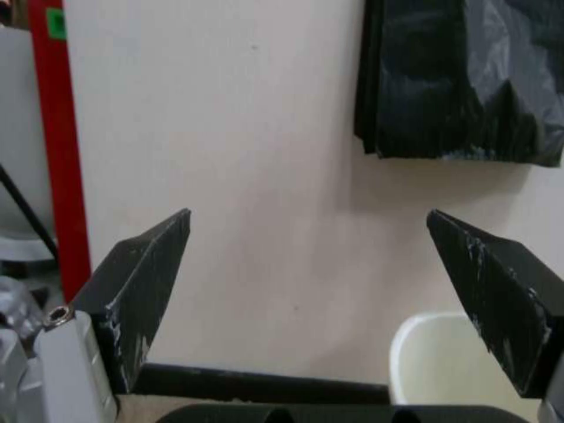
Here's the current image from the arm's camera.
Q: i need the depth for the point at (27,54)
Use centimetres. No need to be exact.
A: 61 centimetres
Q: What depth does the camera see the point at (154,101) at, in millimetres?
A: 428 millimetres
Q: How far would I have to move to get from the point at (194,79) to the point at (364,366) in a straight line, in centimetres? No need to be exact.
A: 48 centimetres
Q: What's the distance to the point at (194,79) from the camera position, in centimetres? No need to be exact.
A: 42 centimetres
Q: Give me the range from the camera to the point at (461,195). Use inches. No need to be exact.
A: 18 inches
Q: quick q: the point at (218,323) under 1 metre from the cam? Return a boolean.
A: true
